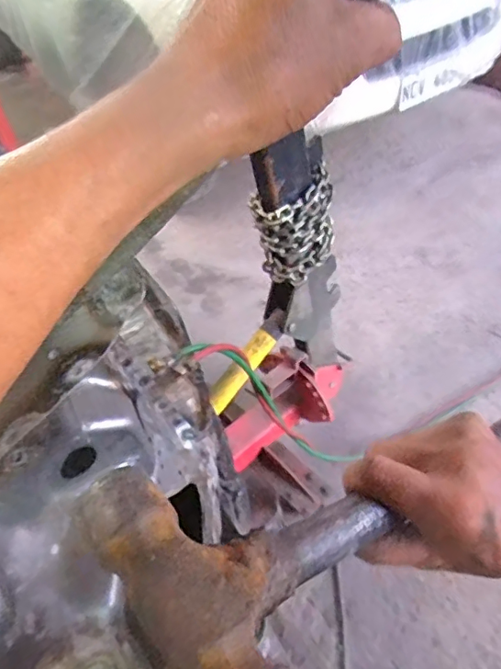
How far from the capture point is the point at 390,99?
199.8 cm

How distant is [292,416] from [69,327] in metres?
1.16

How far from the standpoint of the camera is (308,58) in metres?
0.20

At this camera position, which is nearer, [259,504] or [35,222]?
[35,222]

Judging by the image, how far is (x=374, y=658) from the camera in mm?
1287

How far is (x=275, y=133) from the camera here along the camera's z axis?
0.21 m

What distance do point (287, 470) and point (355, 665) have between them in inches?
18.71

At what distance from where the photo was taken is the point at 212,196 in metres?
2.33

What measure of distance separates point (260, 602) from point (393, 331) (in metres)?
1.80

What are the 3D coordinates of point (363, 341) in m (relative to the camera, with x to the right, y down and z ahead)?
(0.411, 0.025, 1.938)

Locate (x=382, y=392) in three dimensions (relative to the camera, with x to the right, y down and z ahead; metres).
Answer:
(0.425, 0.188, 1.727)

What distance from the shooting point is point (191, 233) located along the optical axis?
2.39 metres

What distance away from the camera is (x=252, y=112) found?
0.646 ft

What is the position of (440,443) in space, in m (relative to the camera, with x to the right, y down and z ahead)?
(0.106, 0.060, 0.297)

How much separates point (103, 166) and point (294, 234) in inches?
40.78

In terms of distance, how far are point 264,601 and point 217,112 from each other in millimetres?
189

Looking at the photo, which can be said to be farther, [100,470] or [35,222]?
[100,470]

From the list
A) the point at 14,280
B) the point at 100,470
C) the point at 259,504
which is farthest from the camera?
the point at 259,504

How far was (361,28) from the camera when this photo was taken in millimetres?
205

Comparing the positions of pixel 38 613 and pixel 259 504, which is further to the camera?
pixel 259 504

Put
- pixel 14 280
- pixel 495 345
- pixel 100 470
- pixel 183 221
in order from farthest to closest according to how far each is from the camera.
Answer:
1. pixel 183 221
2. pixel 495 345
3. pixel 100 470
4. pixel 14 280

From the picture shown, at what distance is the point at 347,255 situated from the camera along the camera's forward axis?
223.5cm
